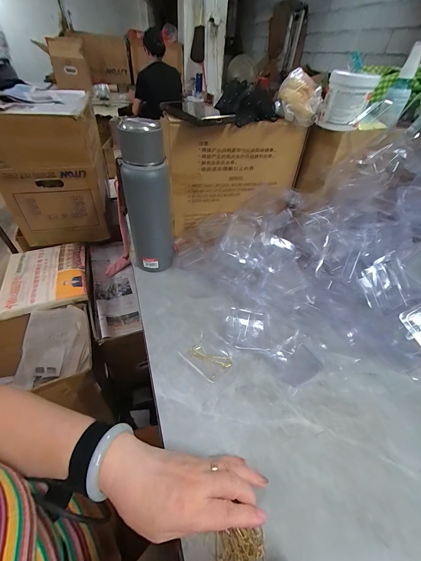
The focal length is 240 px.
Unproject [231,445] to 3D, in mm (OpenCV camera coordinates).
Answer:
(27, 208, 301)

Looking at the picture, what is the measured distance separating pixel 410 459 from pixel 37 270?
1.139 meters

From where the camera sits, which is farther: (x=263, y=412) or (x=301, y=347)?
(x=301, y=347)

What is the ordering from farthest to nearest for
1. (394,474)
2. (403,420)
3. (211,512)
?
1. (403,420)
2. (394,474)
3. (211,512)

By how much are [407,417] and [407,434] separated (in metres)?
0.026

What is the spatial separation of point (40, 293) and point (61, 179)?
42.9cm

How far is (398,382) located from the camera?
376mm

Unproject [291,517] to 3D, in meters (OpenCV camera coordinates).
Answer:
(0.088, 0.257, 0.258)

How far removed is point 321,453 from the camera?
0.993 feet

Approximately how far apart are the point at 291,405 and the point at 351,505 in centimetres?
11.3

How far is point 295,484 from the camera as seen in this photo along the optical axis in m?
0.279

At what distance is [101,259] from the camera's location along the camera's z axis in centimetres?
112.1

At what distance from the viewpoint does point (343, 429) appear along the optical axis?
1.062ft

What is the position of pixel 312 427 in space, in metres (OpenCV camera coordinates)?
(0.138, 0.199, 0.323)

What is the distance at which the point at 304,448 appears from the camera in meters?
0.305

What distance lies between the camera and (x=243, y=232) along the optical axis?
1.667ft

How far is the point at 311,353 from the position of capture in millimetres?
401

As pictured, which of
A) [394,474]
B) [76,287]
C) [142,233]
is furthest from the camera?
[76,287]

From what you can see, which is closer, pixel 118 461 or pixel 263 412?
pixel 118 461

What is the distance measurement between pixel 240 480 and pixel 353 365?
26.1 cm

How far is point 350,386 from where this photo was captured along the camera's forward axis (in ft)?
1.211

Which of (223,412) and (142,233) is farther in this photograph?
(142,233)

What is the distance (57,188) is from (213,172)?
74.0cm
